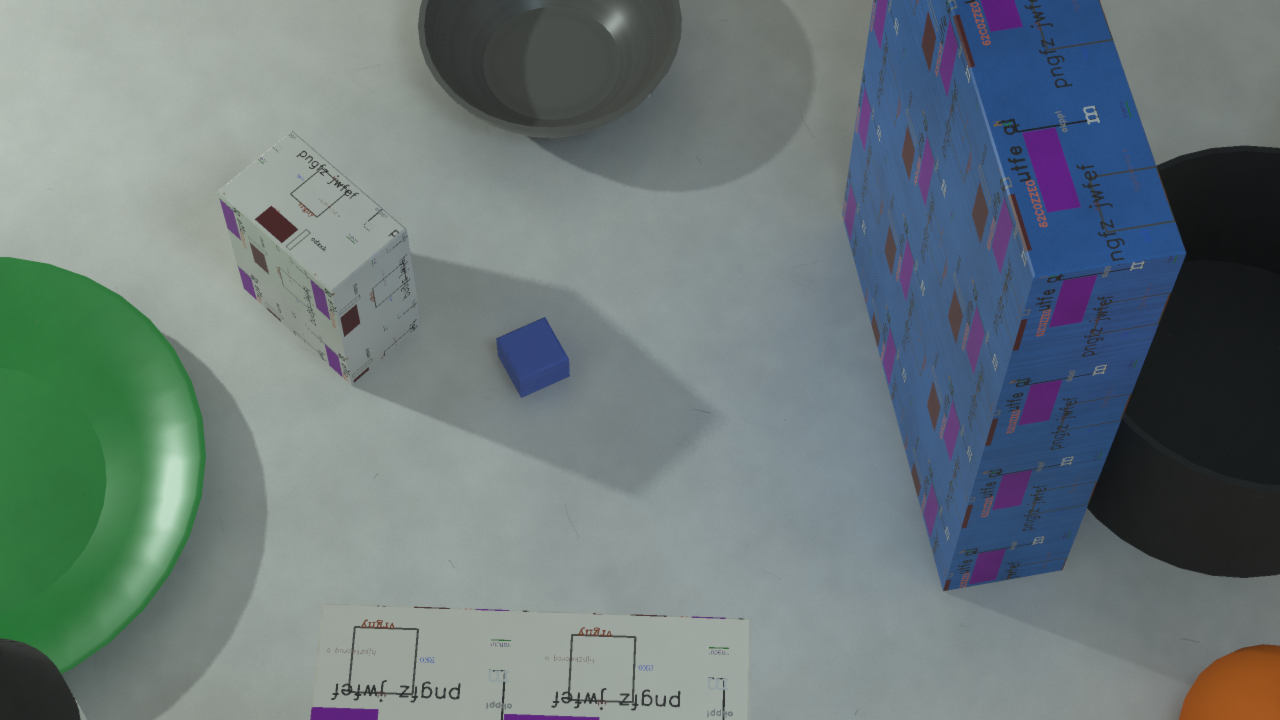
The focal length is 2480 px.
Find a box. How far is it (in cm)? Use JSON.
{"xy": [321, 256], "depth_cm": 108.1}
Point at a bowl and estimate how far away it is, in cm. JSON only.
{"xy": [549, 59], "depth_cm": 123.2}
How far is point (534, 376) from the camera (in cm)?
113.5
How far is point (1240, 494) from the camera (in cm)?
103.0
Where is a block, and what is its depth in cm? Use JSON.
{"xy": [533, 357], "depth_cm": 113.6}
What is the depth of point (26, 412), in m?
1.138
